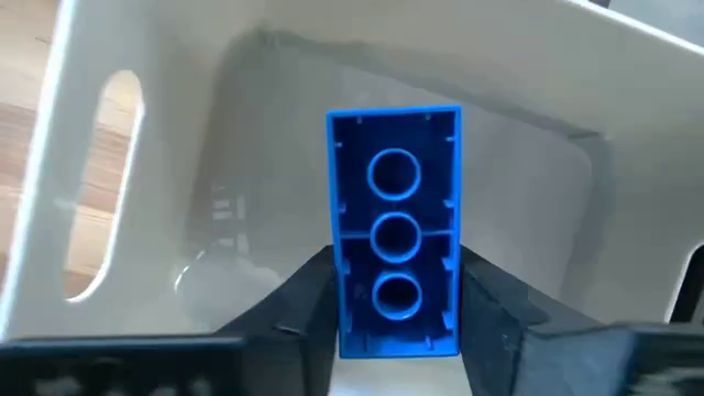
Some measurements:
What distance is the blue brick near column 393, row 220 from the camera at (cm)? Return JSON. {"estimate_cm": 8.8}
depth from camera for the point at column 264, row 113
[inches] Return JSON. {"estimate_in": 5.9}
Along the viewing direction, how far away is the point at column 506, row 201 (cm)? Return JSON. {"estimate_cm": 17.0}
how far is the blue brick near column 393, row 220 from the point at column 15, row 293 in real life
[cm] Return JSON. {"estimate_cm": 7.8}
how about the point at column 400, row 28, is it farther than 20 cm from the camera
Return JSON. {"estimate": false}
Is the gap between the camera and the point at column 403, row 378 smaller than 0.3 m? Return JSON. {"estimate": true}
